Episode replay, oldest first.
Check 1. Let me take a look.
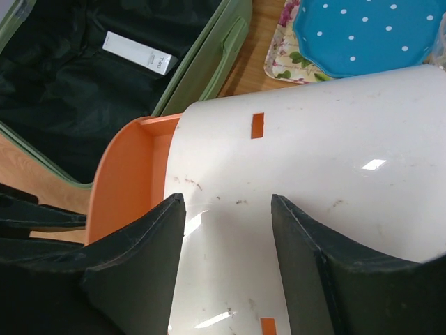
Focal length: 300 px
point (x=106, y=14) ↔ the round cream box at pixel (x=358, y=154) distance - 60.0 cm.
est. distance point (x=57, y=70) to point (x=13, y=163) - 20.6 cm.
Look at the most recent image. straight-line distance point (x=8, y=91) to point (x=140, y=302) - 63.6 cm.
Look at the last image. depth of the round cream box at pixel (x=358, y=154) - 15.0 cm.
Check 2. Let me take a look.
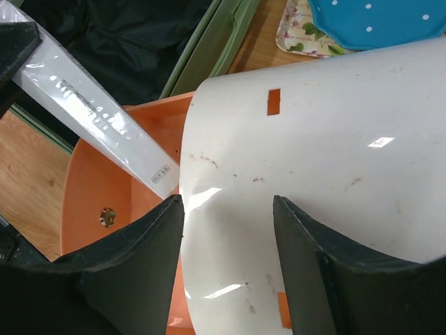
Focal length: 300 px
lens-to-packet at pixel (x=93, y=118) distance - 20.0 cm.
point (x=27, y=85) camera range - 19.8 cm.
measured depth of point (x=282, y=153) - 16.0 cm.
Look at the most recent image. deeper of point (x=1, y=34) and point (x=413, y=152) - Point (x=1, y=34).
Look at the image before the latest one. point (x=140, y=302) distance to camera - 8.0 cm.
